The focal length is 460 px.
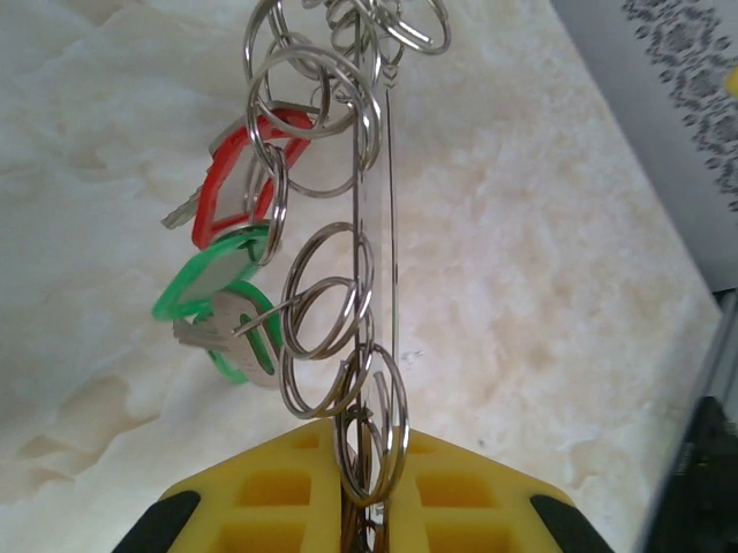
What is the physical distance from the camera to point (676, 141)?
1.827ft

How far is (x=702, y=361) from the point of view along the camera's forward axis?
473 mm

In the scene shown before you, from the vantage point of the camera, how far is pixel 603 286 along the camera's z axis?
0.40 meters

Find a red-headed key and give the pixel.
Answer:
[210,202]

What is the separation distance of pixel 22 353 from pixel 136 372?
0.04 m

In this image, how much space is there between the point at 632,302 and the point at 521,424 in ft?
0.69

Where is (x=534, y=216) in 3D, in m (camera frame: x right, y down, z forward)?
(0.143, -0.053, 0.373)

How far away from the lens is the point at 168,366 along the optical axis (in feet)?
0.62

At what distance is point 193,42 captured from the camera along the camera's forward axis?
0.24 m

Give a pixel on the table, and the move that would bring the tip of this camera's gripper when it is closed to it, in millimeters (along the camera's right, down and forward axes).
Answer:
(554, 289), offset (153, -27, 266)

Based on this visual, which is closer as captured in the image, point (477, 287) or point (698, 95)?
point (477, 287)

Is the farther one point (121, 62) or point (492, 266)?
point (492, 266)

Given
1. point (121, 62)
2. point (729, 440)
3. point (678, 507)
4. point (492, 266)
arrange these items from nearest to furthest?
point (121, 62) → point (492, 266) → point (678, 507) → point (729, 440)

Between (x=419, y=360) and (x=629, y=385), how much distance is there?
22.9cm

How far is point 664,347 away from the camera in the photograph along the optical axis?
0.43 meters

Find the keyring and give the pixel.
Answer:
[367,251]

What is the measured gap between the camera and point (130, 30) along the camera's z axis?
0.734 ft

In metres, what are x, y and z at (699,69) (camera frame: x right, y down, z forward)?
(0.388, -0.242, 0.515)

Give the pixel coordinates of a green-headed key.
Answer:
[209, 278]

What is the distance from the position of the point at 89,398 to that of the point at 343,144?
19.1cm

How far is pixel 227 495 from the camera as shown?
66 mm
